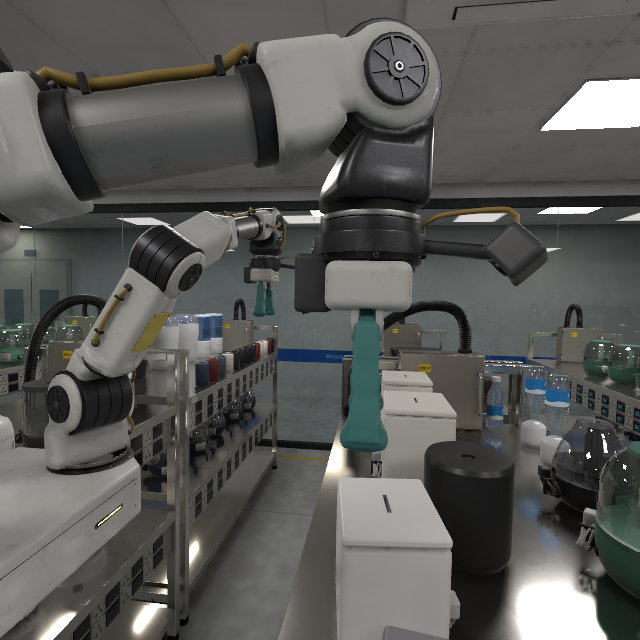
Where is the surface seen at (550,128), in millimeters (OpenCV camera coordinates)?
(1461, -1214, 2540)

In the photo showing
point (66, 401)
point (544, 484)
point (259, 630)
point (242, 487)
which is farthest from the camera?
point (242, 487)

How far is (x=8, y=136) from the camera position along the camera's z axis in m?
0.179

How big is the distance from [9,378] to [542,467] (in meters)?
2.976

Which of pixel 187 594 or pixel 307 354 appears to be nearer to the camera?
pixel 187 594

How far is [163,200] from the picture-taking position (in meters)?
4.150

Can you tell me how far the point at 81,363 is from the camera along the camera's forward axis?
61.6cm

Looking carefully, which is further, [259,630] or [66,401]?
[259,630]

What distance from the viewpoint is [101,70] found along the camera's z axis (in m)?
1.989

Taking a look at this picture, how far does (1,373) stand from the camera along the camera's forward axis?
8.163ft

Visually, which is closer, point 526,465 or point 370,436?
point 370,436

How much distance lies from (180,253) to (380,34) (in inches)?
17.32

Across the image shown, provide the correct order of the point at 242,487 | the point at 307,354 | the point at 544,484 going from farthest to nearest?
the point at 307,354 > the point at 242,487 > the point at 544,484

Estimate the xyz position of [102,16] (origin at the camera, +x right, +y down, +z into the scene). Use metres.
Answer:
(-0.871, -1.216, 1.605)

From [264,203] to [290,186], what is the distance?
1.015ft

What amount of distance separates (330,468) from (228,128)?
102.7cm

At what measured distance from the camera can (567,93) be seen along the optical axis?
2.132 meters

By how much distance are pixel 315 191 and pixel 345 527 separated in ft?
12.325

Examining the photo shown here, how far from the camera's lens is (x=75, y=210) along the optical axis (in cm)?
22.1

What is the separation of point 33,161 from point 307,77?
0.451 ft

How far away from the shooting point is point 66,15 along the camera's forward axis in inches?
63.12

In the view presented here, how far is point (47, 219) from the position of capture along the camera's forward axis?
0.691 ft

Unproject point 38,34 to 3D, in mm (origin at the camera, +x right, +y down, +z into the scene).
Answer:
(-1210, -1227, 1723)
